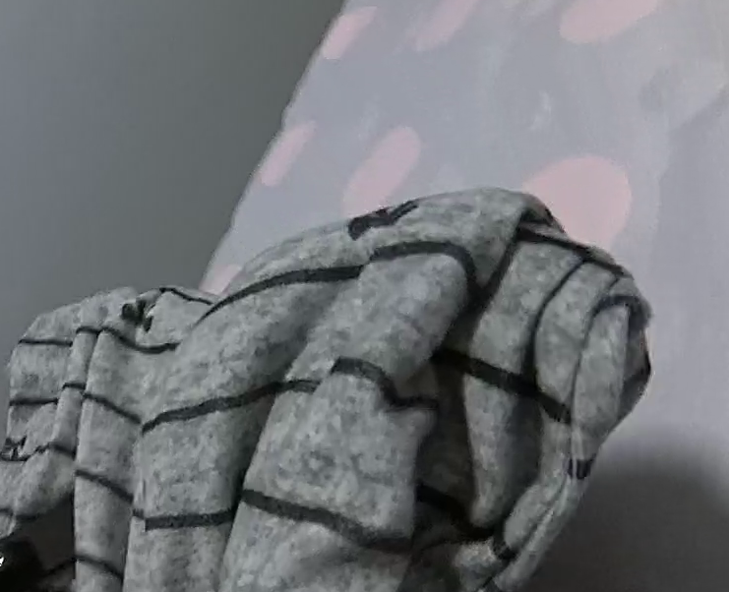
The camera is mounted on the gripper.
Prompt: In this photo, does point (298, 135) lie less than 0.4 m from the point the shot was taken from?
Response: No

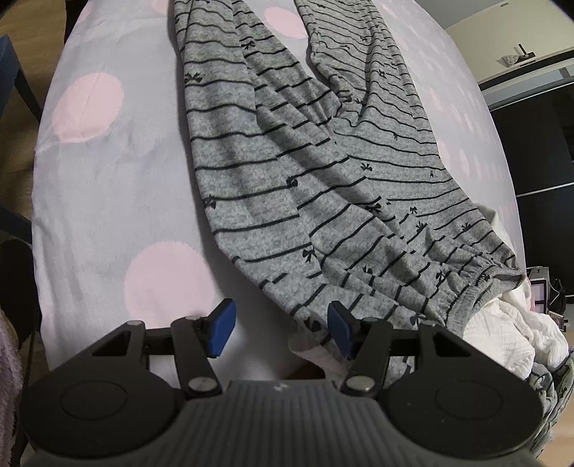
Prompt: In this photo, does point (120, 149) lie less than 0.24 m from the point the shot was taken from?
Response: Yes

